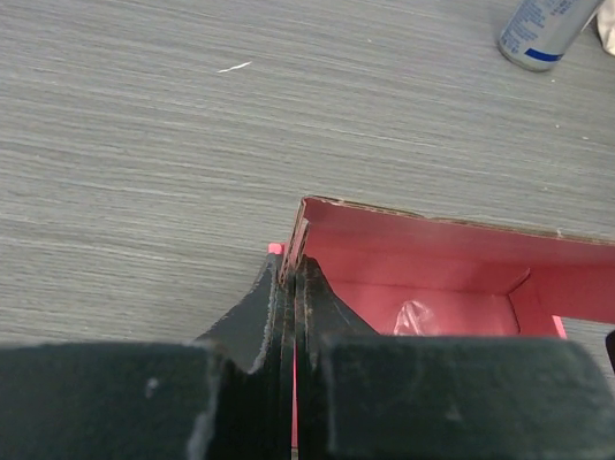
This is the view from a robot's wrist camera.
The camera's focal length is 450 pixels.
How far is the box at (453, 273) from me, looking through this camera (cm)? Roughly 22 cm
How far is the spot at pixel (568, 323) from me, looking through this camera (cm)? Roughly 23 cm
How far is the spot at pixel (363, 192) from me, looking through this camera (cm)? Roughly 26 cm
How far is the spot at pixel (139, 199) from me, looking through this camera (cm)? Roughly 23 cm
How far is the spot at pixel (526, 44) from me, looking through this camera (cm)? Roughly 35 cm
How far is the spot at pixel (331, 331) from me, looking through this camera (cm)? Roughly 9 cm
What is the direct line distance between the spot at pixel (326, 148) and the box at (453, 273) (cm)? Roughly 10 cm
